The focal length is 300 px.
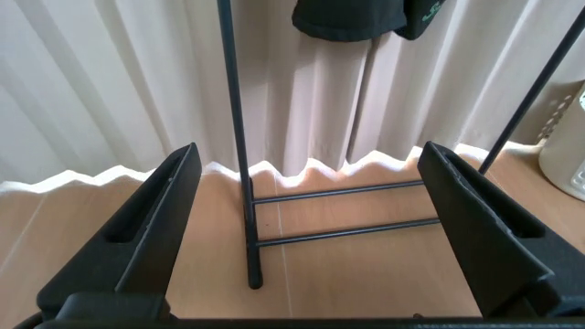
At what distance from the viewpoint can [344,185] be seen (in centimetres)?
108.5

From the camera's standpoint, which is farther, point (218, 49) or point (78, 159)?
point (78, 159)

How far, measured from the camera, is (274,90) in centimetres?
88.7

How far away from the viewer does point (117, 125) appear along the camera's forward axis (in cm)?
93.7

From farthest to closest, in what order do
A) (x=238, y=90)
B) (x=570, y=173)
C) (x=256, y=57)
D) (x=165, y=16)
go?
1. (x=570, y=173)
2. (x=256, y=57)
3. (x=165, y=16)
4. (x=238, y=90)

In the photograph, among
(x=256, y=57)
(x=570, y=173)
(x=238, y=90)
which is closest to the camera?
(x=238, y=90)

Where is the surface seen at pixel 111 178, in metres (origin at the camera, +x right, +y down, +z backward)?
(-0.664, 0.059, -1.109)

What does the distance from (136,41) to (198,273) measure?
2.077 feet

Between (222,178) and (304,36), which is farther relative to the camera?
(222,178)

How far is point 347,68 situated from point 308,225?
490 mm

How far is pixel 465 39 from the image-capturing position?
875 mm

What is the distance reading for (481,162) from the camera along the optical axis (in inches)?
46.47

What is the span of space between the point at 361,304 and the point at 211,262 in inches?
17.15

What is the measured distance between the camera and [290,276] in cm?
84.3

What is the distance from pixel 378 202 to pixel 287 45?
597mm

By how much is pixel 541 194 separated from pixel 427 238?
1.658 feet

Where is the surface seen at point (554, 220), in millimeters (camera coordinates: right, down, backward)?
(869, 191, -975)

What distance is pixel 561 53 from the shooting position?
2.158ft

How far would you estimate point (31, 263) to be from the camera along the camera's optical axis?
34.25 inches

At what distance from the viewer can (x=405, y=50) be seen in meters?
0.867

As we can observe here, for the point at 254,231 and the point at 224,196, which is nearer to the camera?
the point at 254,231

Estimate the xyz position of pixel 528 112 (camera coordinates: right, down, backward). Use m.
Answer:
(0.893, -0.187, -1.112)

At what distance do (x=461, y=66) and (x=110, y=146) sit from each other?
3.815 feet
